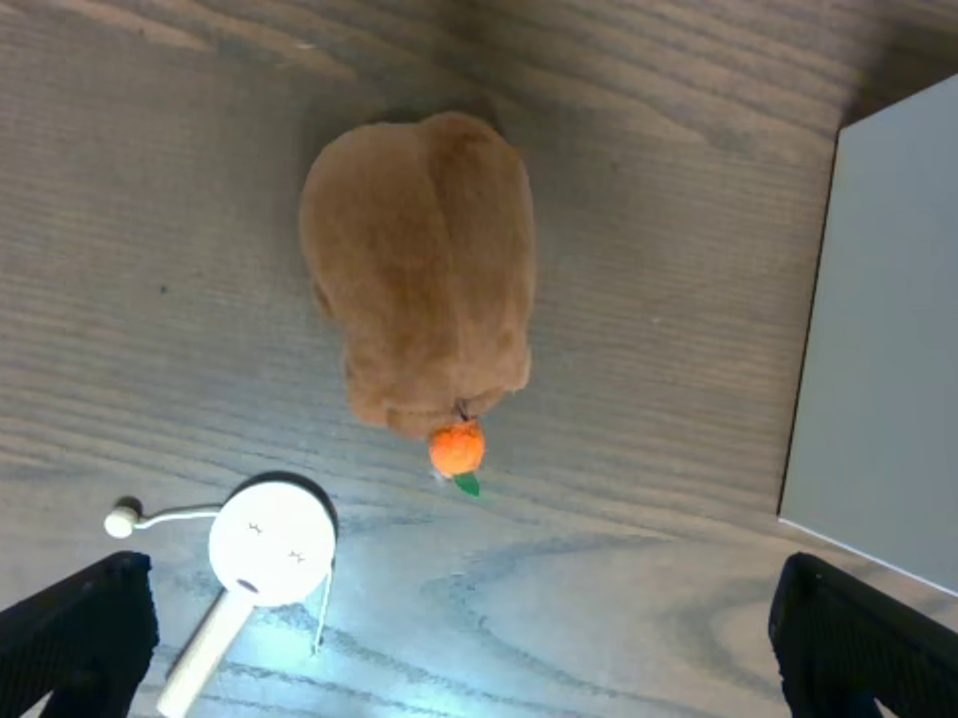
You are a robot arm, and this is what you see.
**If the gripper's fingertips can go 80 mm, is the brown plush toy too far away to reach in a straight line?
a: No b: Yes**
b

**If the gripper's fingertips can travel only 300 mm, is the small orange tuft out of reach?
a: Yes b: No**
b

